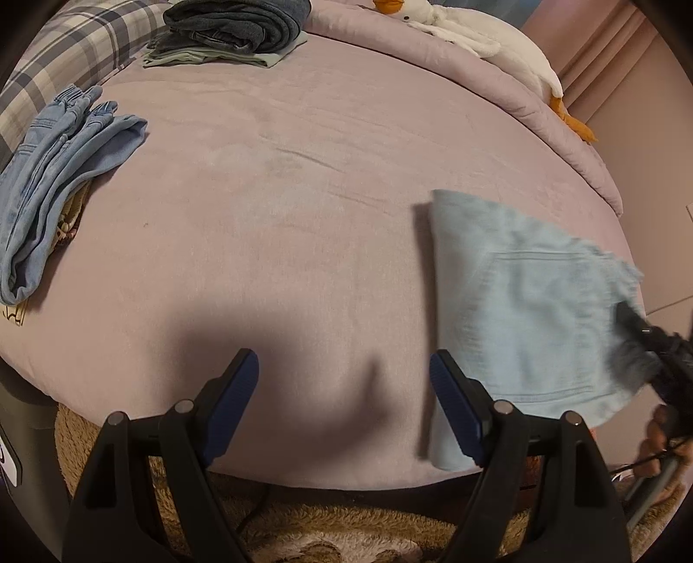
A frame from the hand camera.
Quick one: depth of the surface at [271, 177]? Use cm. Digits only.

20.0

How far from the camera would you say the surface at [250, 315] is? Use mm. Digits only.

157

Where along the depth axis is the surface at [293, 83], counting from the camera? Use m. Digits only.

0.268

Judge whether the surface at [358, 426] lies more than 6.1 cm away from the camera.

yes

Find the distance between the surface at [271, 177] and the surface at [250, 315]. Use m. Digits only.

0.115

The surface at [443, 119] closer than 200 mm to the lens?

no

